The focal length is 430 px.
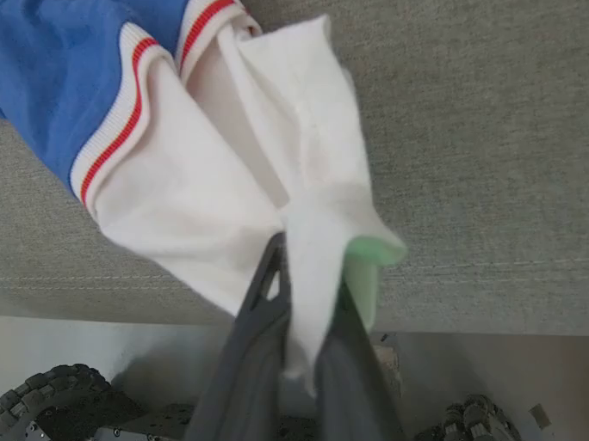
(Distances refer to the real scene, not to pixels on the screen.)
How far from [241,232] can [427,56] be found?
0.096 metres

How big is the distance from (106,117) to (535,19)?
154 mm

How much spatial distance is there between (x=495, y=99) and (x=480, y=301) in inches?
2.90

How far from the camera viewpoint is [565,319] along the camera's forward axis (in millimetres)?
149

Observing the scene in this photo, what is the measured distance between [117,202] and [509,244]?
0.140m

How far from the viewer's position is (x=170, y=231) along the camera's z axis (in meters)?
0.142

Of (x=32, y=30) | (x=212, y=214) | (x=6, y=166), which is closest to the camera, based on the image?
(x=212, y=214)

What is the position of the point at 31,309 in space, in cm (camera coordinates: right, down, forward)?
(-15.3, 5.2, 24.8)

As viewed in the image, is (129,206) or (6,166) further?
(6,166)

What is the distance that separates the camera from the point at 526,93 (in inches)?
5.72

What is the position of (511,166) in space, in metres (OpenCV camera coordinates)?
(0.077, -0.019, 0.149)

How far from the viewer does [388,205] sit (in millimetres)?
165

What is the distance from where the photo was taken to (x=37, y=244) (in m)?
0.237

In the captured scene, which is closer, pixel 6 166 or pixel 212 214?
pixel 212 214

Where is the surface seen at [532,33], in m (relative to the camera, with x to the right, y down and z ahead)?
(0.082, -0.065, 0.144)

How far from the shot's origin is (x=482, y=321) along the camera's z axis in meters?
0.158

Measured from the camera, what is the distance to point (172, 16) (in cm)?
16.8

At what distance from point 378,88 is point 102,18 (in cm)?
11.0

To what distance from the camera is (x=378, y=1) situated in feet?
0.541

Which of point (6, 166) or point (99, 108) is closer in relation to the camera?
point (99, 108)

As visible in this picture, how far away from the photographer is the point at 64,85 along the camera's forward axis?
17.0 centimetres

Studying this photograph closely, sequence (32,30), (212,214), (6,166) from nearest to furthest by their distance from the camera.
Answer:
(212,214) → (32,30) → (6,166)

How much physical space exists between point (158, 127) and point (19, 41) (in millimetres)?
86
